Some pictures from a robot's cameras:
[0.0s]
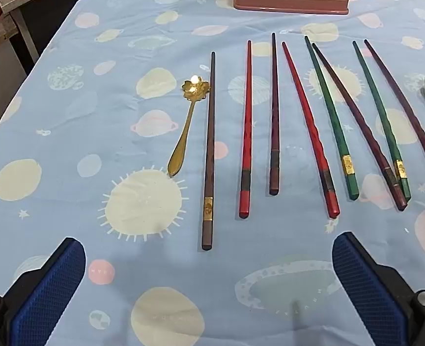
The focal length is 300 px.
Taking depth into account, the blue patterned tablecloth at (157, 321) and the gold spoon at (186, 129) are 16.9 centimetres apart.
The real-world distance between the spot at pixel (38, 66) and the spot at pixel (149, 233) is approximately 31.9 centimetres.
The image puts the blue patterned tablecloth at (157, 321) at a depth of 18.0 centimetres.
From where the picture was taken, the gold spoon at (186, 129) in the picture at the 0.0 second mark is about 27.7 centimetres away.
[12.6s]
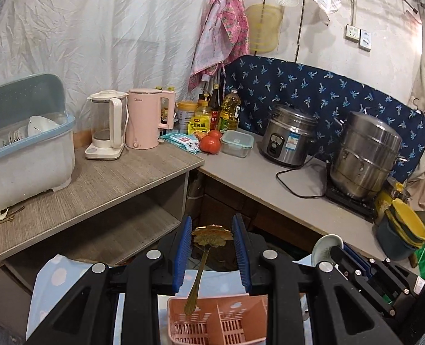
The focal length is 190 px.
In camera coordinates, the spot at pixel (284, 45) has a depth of 92.9 centimetres.
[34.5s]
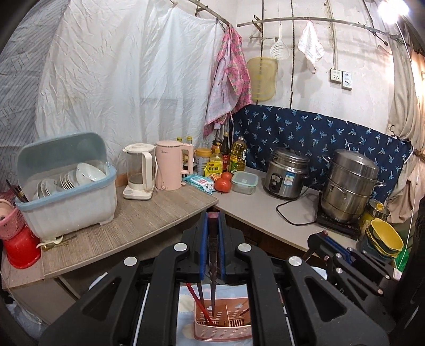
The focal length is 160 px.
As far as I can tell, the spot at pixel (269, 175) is 90.3 centimetres from the camera.
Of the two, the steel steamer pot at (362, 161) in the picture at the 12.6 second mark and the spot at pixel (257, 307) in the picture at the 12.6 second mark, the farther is the steel steamer pot at (362, 161) in the picture at the 12.6 second mark.
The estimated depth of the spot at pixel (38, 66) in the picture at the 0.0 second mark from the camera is 36.5 centimetres.
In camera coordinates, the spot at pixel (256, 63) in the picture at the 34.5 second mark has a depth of 111.0 centimetres.
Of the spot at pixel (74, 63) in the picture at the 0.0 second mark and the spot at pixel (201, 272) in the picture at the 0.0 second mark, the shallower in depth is the spot at pixel (201, 272) in the picture at the 0.0 second mark.
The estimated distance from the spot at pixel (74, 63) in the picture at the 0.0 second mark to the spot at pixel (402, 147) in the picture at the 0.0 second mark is 40.6 centimetres.
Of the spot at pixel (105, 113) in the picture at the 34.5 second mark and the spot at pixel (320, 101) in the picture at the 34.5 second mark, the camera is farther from the spot at pixel (320, 101) in the picture at the 34.5 second mark.
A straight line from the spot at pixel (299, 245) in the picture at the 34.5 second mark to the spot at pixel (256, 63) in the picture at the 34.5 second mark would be 132.7 centimetres long.
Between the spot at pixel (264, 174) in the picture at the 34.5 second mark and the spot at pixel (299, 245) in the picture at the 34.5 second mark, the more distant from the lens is the spot at pixel (264, 174) in the picture at the 34.5 second mark.
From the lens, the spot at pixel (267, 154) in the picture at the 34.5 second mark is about 120.6 centimetres away.
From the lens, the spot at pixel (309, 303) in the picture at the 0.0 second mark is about 18.1 centimetres away.
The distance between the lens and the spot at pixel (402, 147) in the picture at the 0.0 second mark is 24.7 centimetres.
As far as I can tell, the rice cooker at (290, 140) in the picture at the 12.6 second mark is 76.8 centimetres from the camera.
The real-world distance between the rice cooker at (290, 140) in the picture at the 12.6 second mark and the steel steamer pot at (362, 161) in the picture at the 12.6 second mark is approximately 34.1 centimetres.
